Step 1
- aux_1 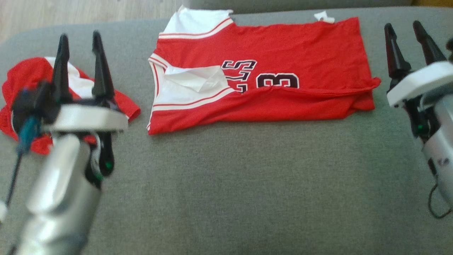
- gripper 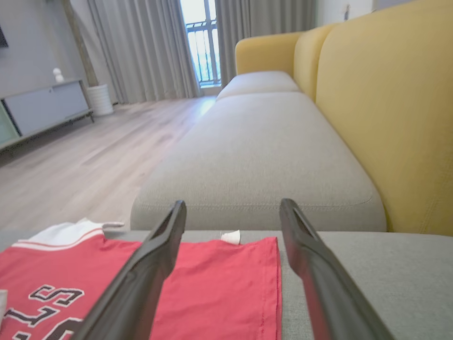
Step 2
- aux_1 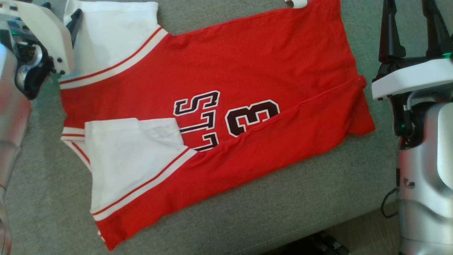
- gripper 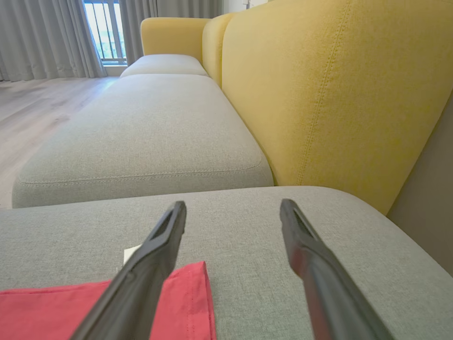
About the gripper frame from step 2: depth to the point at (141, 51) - 317 centimetres
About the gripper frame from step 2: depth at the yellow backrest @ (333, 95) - 42 centimetres
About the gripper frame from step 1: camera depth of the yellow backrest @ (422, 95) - 38 centimetres
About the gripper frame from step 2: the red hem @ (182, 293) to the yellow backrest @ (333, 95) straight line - 40 centimetres
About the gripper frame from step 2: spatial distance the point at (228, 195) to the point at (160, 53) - 251 centimetres
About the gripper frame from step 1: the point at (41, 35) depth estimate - 257 centimetres
